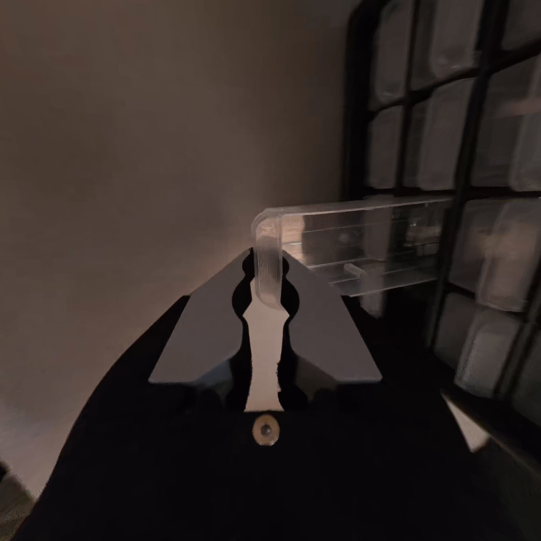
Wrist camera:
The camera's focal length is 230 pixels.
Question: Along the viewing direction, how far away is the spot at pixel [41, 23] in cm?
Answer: 13.9 cm

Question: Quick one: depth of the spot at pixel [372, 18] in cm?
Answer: 16.5 cm

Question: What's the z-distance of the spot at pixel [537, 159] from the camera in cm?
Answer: 9.9 cm

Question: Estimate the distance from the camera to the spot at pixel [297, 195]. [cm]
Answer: 22.1 cm

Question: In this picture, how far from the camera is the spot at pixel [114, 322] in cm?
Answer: 20.9 cm

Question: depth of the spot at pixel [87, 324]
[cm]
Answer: 20.3 cm

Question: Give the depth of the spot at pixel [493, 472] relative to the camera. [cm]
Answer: 66.6 cm

